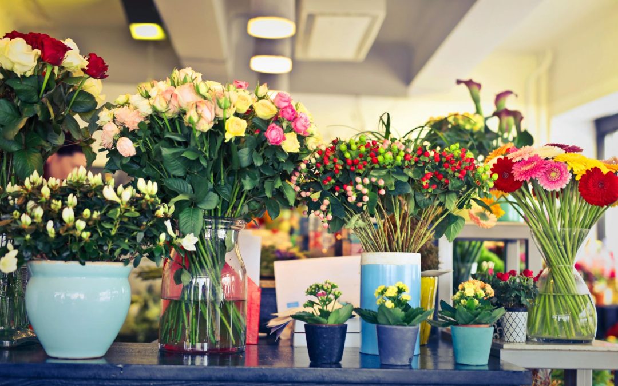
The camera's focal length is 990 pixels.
(1) Is the breadth of the rose bouquet at [209, 187] smaller than 0.85 m? Return a boolean.
Solution: True
(2) distance from camera to the clear glass vase at [206, 294] (metres)?
Solution: 2.04
(3) Would the teal ceramic pot at [76, 306] make it through a 0.33 m-wide passage? Return a boolean.
Solution: True
